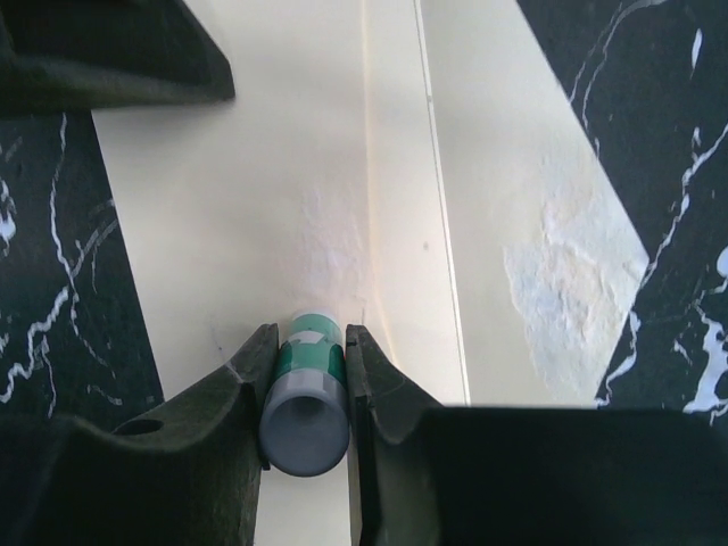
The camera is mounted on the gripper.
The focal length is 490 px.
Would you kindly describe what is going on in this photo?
A dark gripper is holding a small cylinder with a green band and a grey end between its two jaws. It is over a cream, paper-like item with a fold or seam along it and a rough, whitish patch on the right. Underneath is a black surface with white marble-like veins, and another dark shape reaches in at the top left.
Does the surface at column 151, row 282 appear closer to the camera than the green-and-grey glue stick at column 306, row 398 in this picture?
no
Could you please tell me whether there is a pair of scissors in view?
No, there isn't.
